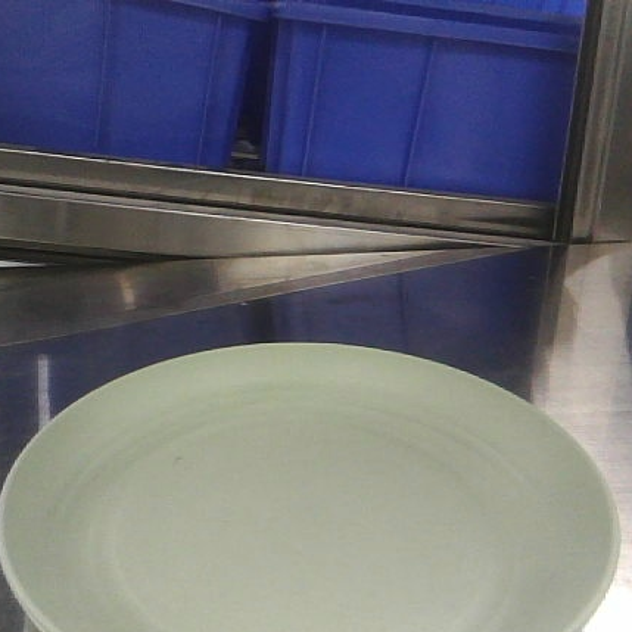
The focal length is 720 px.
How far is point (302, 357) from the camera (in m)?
0.381
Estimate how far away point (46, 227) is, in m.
0.608
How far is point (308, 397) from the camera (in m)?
0.375
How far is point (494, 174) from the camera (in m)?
0.705
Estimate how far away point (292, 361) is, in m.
0.381
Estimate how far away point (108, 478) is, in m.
0.318
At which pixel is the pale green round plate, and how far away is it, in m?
(261, 523), 0.286 m
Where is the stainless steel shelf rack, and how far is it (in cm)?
(39, 271), 66.8 cm
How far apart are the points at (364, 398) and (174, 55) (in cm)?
47.0
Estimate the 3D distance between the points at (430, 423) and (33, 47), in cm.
53.1
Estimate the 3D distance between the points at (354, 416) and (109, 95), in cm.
47.7
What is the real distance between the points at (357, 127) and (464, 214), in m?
0.130
